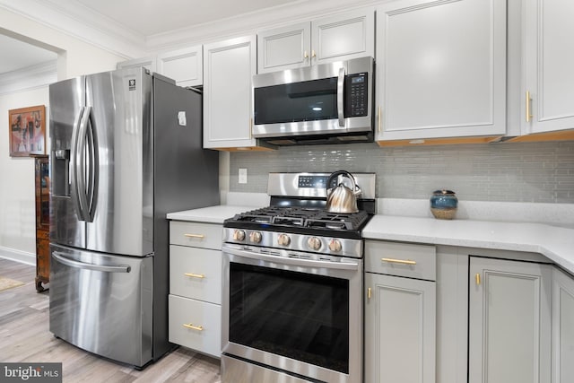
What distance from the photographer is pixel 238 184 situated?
2584 mm

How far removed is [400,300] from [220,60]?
2023 millimetres

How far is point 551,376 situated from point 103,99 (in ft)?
8.90

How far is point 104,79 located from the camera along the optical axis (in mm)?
1845

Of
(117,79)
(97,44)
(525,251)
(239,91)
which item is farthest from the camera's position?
(97,44)

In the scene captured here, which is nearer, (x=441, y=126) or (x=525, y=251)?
(x=525, y=251)

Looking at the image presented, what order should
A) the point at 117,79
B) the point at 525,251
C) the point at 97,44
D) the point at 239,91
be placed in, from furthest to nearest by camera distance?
1. the point at 97,44
2. the point at 239,91
3. the point at 117,79
4. the point at 525,251

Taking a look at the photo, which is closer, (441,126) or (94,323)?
(441,126)

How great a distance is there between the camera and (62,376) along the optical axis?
175 centimetres

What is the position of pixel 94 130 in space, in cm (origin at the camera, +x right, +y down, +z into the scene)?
(-126, -40, 189)

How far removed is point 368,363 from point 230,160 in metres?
1.87

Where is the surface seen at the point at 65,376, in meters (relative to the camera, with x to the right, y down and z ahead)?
(-1.34, 1.12, 1.75)

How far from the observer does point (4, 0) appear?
2.00 meters

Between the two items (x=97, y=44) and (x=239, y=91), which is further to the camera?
(x=97, y=44)

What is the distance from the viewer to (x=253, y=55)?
208 cm

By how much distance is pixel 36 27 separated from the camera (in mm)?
2176

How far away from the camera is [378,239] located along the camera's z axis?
4.64ft

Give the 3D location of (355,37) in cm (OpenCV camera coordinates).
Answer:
(43, -96, 179)

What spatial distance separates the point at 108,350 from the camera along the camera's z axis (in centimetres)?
187

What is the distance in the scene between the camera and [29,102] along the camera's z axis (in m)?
4.00

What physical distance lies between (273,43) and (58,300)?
2.38 meters

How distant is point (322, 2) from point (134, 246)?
2.26m

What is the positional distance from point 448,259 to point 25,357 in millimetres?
2698
